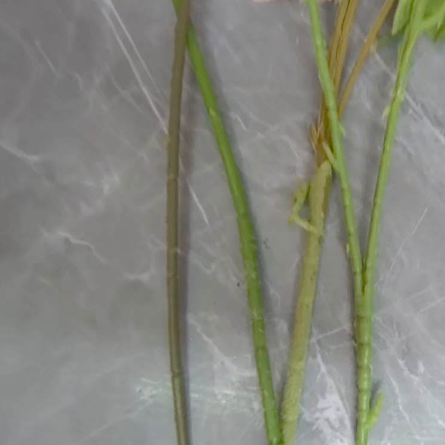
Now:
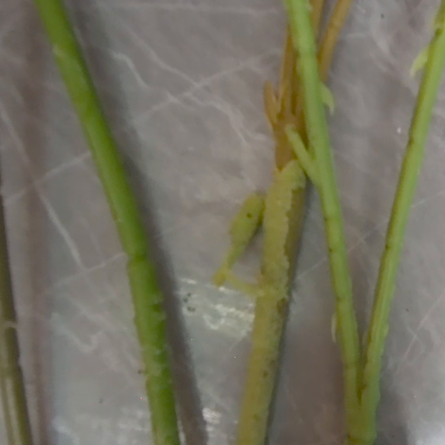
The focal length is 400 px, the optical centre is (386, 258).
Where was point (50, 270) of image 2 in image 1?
[191, 226]
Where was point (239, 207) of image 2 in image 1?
[294, 189]
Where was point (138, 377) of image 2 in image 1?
[237, 288]
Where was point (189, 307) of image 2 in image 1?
[266, 246]
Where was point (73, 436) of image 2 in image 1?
[197, 325]
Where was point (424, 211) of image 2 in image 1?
[394, 190]
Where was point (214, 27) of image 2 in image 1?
[282, 100]
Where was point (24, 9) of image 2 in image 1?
[187, 94]
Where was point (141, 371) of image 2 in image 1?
[238, 284]
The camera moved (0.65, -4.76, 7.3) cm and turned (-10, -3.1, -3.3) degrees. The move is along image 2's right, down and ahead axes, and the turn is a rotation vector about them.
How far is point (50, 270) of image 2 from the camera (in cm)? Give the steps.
In image 1: (191, 226)
Lens distortion: small
Corrected for the turn = (191, 226) rotated by (10, 3.1, 3.3) degrees = (216, 145)
Parallax in x = 216 - 50 = 166 px
Pixels from centre = 216 - 386 = -170 px
Depth = (focal length × move right - pixels from centre × move ahead) / parallax = (400 × 0.65 - (-170) × 7.3) / 166 = (260 - (-1241)) / 166 = 1501 / 166 = 9.0 cm
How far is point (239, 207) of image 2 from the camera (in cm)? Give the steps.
In image 1: (294, 189)
Lens distortion: small, but non-square pixels can throw off triangulation
Depth ≈ 9.3 cm
